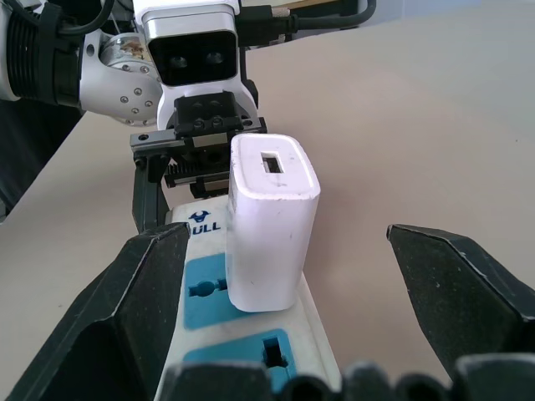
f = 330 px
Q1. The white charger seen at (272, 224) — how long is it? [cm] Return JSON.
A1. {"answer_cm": 6.5}

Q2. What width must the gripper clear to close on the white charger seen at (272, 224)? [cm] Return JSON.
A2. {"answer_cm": 2.7}

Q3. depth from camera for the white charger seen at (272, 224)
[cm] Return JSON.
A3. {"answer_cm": 10.0}

